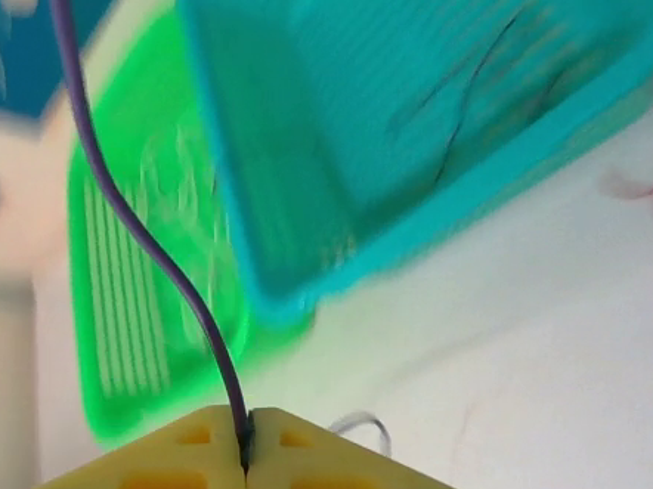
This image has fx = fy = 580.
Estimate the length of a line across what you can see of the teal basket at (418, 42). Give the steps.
Actual span ~ 28.6 cm
Edges: (203, 98), (650, 98)
Apparent span = 650 - 203 = 447 px
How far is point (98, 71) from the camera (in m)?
0.645
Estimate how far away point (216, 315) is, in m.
0.551
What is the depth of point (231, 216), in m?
0.394
